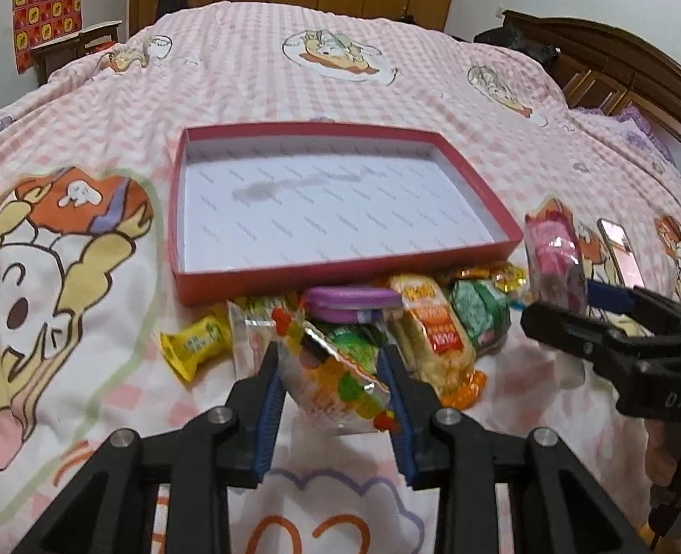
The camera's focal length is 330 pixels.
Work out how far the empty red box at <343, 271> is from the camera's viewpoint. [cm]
Close to 20.7 centimetres.
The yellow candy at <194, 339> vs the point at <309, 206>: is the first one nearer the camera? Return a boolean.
True
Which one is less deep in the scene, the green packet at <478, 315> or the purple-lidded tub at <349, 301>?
Looks like the purple-lidded tub.
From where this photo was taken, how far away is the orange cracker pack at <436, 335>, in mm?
It's 187 millimetres away.
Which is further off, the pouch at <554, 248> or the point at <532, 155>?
The point at <532, 155> is deeper.
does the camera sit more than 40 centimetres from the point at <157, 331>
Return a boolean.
False
